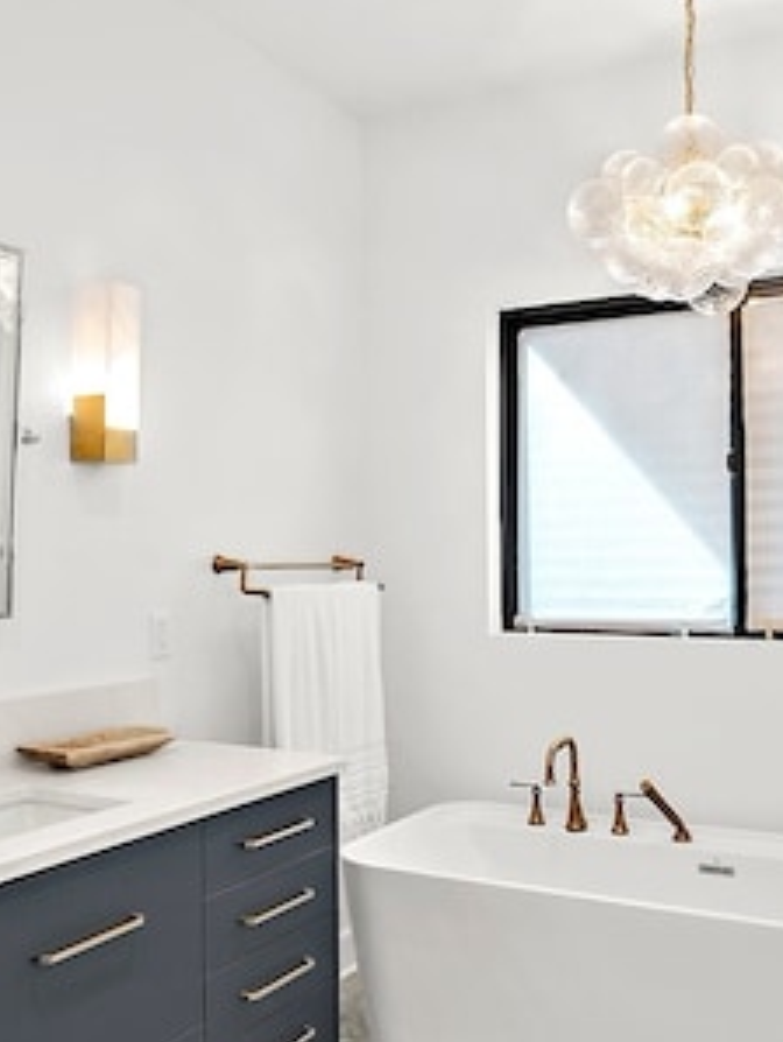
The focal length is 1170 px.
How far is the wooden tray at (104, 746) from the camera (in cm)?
254.5
